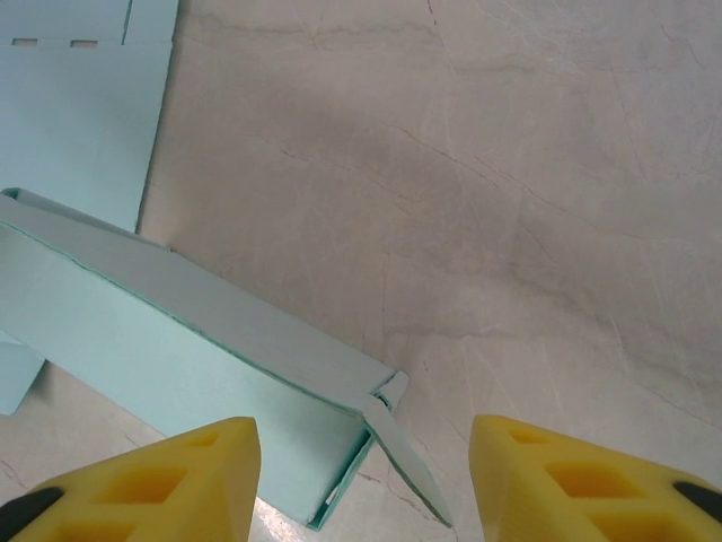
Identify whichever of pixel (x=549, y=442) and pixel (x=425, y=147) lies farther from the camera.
Pixel (x=425, y=147)
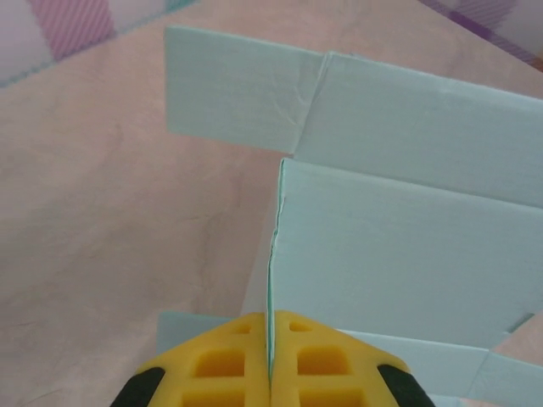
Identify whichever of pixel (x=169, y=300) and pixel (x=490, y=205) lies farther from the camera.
Pixel (x=169, y=300)
